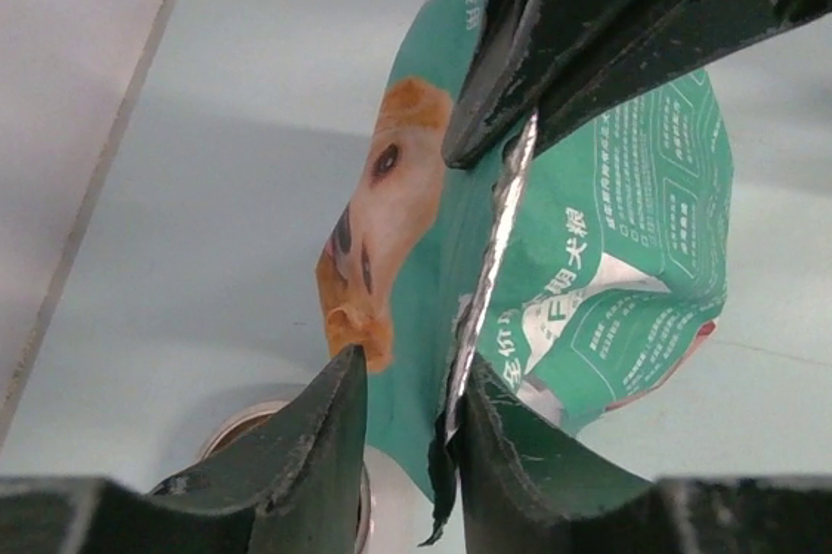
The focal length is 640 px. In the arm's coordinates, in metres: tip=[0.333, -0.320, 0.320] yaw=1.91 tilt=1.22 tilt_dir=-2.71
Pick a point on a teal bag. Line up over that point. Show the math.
Teal bag: at (642, 316)
Spot straight below the gripper: (527, 451)
Error right in the picture ~ 0.066 m
Error up in the picture ~ 0.039 m
Picture right, in the arm's axes = (cos(yaw), sin(yaw)) = (cos(1.91), sin(1.91)) = (-0.333, 0.943)
Picture up, in the arm's axes = (-sin(yaw), cos(yaw)) = (-0.943, -0.333)
Move = error right * picture right + error up * picture up = 0.066 * (-0.333, 0.943) + 0.039 * (-0.943, -0.333) = (-0.059, 0.049) m
Goal = tip + move = (0.333, -0.320) + (-0.059, 0.049) = (0.274, -0.271) m
Length of the move = sqrt((-0.059)**2 + 0.049**2) = 0.077 m
Lined up already (within 0.02 m)? 0.077 >= 0.02, so no
